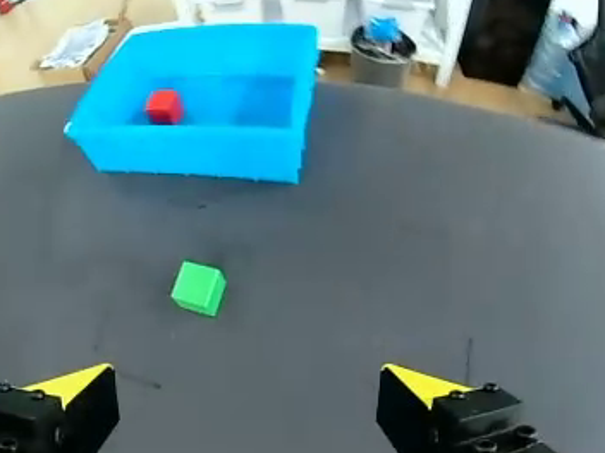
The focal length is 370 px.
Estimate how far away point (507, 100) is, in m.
1.270
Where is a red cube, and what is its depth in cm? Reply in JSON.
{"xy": [164, 105], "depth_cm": 35.0}
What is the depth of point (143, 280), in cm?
29.8
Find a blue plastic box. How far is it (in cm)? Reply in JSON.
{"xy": [243, 76], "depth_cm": 39.5}
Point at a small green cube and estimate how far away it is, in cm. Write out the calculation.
Location: (198, 289)
Edges: (192, 309), (206, 266)
Size in the image = √((206 − 192)² + (309 − 266)²) = 45 px
Physical size ≈ 3.3 cm
Distance from the camera = focal length × physical size ÷ size in the image = 370 × 3.3 ÷ 45 = 27.1 cm
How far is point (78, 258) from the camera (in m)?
0.315
